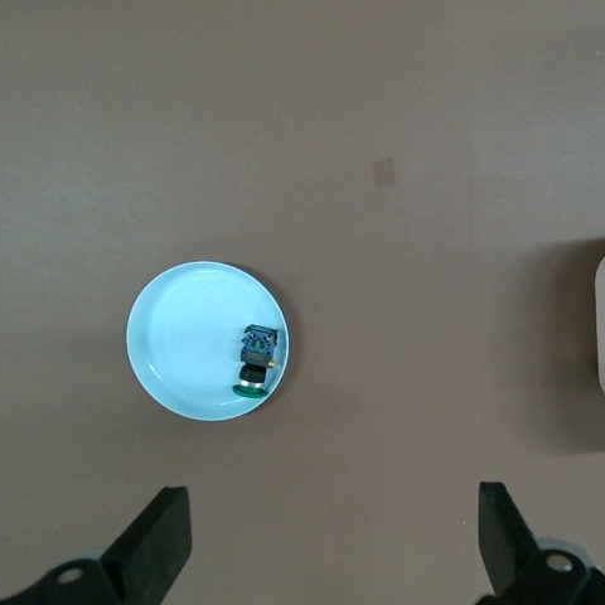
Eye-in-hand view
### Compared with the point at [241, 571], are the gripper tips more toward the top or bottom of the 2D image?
top

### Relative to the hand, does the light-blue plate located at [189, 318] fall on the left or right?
left

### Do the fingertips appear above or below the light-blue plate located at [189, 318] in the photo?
below

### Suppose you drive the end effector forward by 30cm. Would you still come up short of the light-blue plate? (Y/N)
Y

